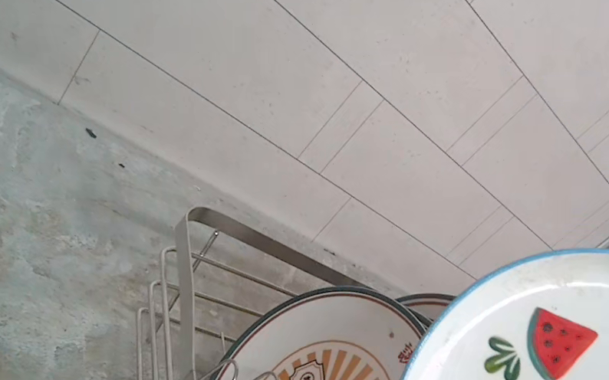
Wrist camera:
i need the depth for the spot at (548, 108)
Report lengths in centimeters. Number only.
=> 64.2
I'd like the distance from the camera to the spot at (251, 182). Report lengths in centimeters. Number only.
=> 65.4
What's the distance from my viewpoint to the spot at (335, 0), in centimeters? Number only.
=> 55.0
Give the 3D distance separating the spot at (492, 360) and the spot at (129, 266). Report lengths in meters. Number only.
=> 0.289
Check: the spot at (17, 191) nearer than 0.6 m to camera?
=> Yep.
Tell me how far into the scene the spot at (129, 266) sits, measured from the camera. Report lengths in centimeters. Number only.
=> 42.0
